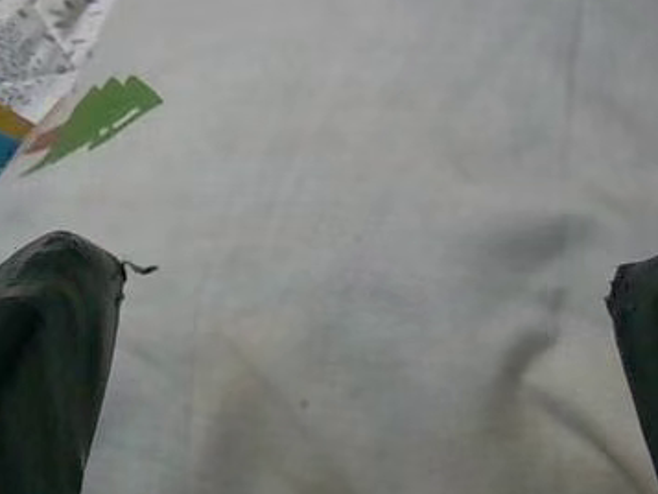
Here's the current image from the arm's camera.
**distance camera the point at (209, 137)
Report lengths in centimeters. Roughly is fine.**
Approximately 20 centimeters.

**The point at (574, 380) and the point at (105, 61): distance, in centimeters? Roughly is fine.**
Approximately 19 centimeters.

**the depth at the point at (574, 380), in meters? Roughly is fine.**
Approximately 0.15 meters.

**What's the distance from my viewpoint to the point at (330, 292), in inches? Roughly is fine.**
Approximately 6 inches.

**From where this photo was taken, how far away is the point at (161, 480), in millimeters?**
Approximately 170 millimeters.

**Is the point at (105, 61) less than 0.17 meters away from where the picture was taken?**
No.

